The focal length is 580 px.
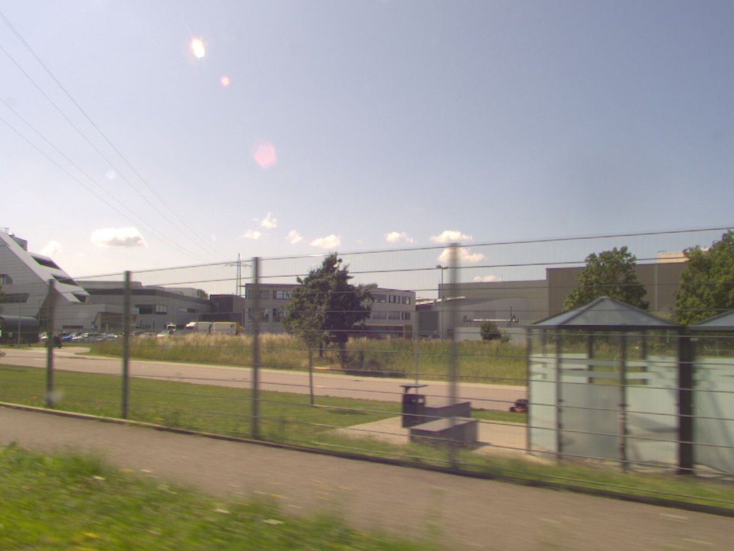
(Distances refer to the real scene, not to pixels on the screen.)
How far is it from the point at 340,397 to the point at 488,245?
1570cm

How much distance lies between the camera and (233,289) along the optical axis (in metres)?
7.12

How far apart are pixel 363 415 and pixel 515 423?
3.97 m

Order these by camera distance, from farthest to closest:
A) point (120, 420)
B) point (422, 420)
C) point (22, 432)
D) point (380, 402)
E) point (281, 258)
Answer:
point (380, 402) → point (422, 420) → point (120, 420) → point (22, 432) → point (281, 258)

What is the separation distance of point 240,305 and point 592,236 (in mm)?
4032

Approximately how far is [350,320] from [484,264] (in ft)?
89.5

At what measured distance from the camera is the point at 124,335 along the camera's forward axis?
26.7 feet

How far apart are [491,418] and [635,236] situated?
38.2 ft

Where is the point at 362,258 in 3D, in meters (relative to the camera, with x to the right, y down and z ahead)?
(-0.05, -0.16, 6.21)

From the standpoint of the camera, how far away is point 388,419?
49.9 feet

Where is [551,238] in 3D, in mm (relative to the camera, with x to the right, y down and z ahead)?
(1614, -307, 5195)

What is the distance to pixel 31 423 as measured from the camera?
780 cm

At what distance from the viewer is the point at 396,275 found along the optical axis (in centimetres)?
597

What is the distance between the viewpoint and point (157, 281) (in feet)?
25.6

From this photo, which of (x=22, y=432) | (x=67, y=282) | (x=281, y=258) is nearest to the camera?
(x=281, y=258)

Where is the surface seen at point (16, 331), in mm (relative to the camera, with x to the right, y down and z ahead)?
(-6047, 914, 9772)

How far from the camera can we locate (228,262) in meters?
7.26

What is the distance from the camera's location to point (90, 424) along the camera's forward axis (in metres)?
7.74

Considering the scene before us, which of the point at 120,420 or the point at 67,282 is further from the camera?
the point at 67,282

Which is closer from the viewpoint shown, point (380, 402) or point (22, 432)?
point (22, 432)

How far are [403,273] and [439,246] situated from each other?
0.48 metres

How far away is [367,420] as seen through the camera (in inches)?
579
